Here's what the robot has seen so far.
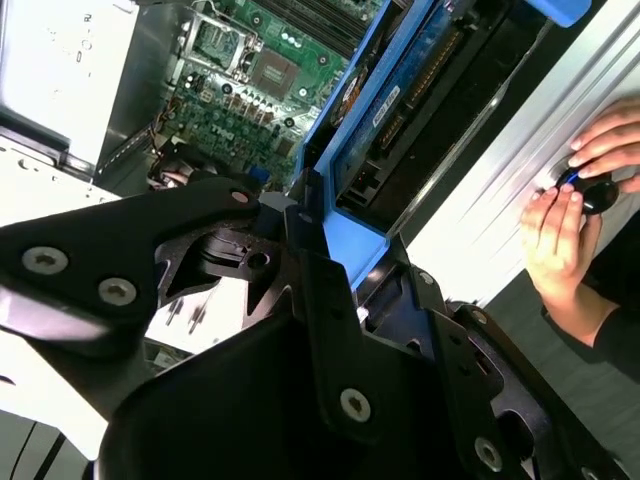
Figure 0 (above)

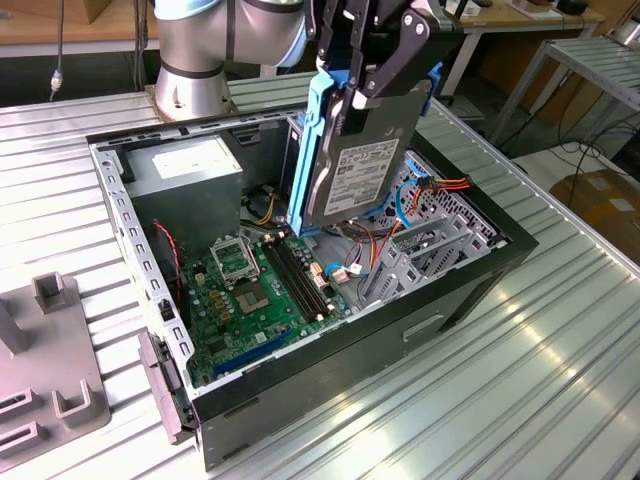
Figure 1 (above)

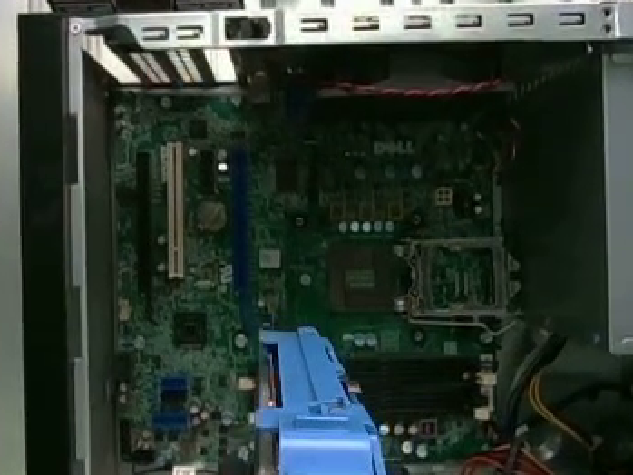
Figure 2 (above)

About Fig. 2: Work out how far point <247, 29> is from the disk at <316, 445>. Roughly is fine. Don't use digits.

twenty-one centimetres

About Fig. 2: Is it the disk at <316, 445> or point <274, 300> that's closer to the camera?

the disk at <316, 445>

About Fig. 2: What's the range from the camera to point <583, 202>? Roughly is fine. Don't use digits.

thirty-five centimetres

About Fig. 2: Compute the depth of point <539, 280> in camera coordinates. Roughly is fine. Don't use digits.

forty-one centimetres

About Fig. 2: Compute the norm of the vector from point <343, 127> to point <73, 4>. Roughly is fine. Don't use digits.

twenty centimetres

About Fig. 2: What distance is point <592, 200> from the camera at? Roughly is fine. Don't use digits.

thirty-four centimetres

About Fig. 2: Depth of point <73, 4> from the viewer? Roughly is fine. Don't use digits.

thirty-two centimetres

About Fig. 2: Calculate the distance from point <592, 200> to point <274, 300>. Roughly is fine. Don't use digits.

twenty centimetres

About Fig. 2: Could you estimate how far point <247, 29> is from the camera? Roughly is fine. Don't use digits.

thirty centimetres

